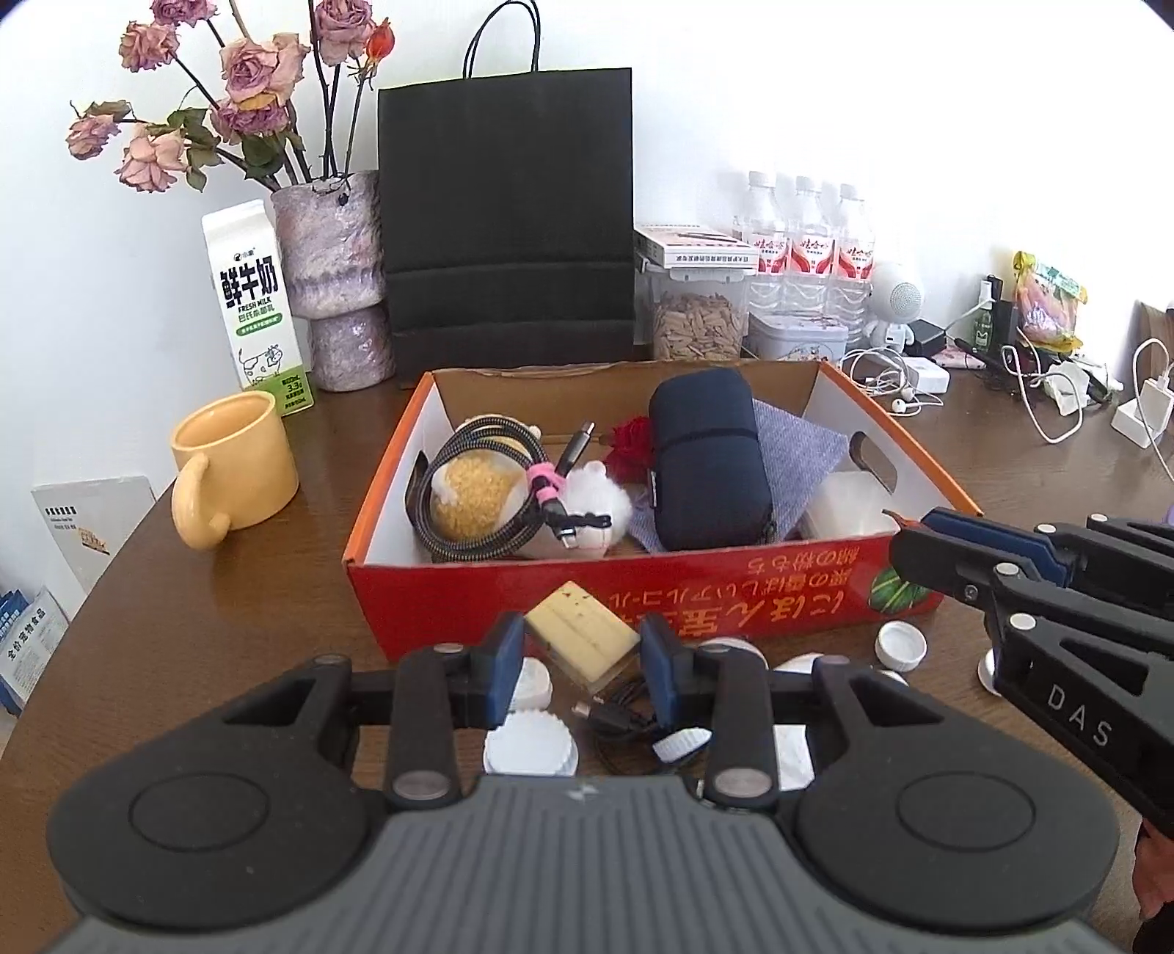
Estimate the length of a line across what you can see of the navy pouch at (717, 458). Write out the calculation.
True size: about 6.8 cm
Endpoints: (653, 467), (761, 452)
Size in the image = sqrt((761 - 653)^2 + (467 - 452)^2) = 109 px
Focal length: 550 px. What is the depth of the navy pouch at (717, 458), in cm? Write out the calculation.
Distance = focal length * true size / size in the image = 550 * 6.8 / 109 = 34.3 cm
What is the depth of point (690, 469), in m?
0.328
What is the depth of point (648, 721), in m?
0.220
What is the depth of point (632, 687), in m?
0.246
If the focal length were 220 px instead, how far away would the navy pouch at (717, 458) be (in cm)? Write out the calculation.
Distance = focal length * true size / size in the image = 220 * 6.8 / 109 = 13.7 cm
